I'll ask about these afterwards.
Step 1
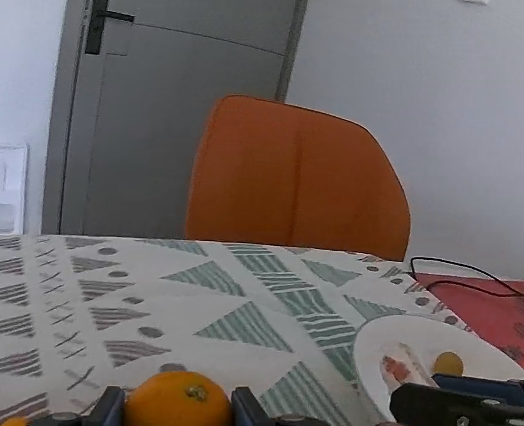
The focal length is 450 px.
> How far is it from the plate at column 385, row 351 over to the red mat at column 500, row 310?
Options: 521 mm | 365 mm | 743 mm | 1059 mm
365 mm
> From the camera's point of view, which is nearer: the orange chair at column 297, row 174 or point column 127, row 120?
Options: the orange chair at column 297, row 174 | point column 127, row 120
the orange chair at column 297, row 174
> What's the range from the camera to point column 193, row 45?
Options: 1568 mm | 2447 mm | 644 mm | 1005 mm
1568 mm
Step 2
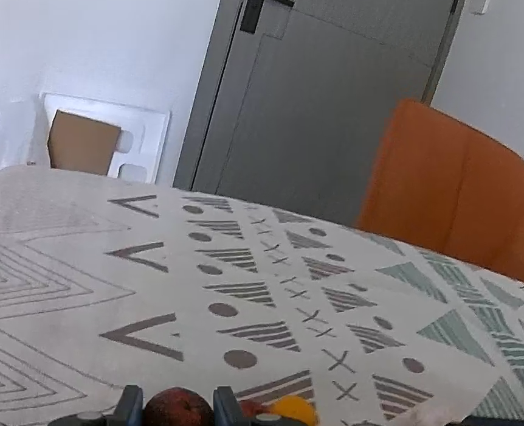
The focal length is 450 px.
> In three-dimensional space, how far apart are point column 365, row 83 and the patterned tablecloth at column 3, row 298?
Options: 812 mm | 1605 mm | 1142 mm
1605 mm
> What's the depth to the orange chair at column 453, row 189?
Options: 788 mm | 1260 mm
788 mm
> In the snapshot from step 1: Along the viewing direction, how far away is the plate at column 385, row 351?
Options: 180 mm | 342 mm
342 mm
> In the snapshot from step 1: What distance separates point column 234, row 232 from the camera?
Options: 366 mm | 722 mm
722 mm
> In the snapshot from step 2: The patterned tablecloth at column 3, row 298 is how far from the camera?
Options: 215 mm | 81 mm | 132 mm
215 mm
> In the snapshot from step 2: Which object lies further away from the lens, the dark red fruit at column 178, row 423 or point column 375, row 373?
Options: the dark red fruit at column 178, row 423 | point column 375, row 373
point column 375, row 373
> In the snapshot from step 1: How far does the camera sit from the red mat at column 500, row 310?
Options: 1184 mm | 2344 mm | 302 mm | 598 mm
598 mm
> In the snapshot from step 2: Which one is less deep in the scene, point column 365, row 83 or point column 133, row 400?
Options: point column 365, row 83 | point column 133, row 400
point column 133, row 400
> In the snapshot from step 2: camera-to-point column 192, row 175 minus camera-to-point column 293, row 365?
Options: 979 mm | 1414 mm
1414 mm
